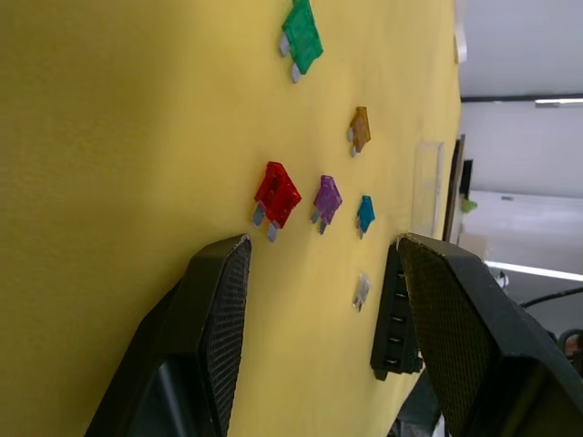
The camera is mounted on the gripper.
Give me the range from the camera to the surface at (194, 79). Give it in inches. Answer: 3 in
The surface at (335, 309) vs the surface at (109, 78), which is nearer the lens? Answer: the surface at (109, 78)
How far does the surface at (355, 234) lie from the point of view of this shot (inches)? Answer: 8 in
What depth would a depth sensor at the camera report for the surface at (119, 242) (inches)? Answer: 3 in
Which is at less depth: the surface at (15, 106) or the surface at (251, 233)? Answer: the surface at (15, 106)
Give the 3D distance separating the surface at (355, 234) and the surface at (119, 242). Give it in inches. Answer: 6 in
